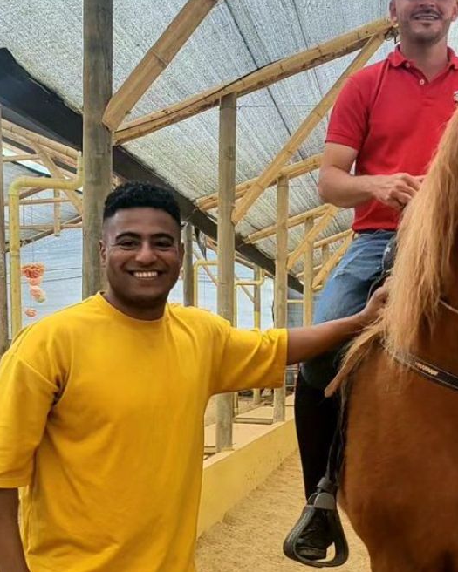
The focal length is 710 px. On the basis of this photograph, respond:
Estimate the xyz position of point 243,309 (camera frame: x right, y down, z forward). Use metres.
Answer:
(0.47, 0.74, 20.43)

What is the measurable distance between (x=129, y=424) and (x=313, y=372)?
0.76m

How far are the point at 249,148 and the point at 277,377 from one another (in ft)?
20.1

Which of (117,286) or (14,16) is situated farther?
(14,16)

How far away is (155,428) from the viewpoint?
1.42m

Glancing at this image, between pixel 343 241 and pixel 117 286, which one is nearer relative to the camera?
pixel 117 286

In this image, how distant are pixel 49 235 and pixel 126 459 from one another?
16019 millimetres

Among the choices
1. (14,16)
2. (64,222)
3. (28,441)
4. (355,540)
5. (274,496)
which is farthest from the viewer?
(64,222)

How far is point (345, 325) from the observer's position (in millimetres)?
1799

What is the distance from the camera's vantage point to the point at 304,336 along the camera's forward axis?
1774 millimetres

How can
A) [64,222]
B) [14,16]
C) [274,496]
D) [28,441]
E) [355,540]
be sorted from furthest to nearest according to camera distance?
[64,222]
[274,496]
[355,540]
[14,16]
[28,441]

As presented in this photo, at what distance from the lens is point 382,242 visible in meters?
2.17

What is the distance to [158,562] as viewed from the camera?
1.39m

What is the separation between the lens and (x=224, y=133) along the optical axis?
5415 mm

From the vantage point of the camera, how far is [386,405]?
5.43ft

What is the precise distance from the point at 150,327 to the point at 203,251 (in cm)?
995

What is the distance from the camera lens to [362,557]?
14.1ft

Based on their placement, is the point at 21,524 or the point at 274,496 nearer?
the point at 21,524

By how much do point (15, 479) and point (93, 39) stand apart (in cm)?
234

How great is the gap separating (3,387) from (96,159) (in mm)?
2066

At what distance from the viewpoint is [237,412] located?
1025 centimetres

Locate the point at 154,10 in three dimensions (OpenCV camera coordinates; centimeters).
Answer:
(-37, -147, 430)

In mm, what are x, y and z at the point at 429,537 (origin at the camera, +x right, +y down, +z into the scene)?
(453, 569, 1510)
